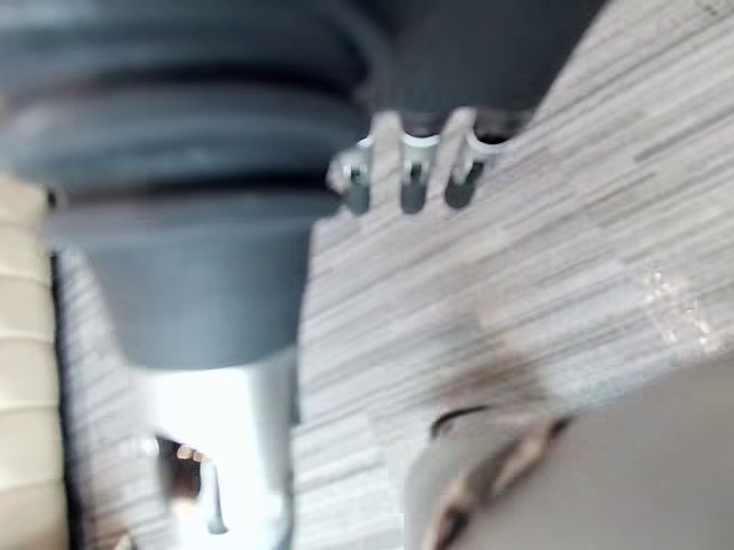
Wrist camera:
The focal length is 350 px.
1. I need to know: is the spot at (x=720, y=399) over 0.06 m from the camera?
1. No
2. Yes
2. Yes
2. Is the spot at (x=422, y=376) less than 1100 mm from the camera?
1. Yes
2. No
1. Yes
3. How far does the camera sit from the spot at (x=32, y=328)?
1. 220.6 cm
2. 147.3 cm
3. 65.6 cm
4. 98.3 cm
4. 98.3 cm
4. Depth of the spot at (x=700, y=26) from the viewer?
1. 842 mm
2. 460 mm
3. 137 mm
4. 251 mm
2. 460 mm
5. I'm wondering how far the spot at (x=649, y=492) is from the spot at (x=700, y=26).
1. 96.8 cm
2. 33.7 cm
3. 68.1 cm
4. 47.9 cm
3. 68.1 cm
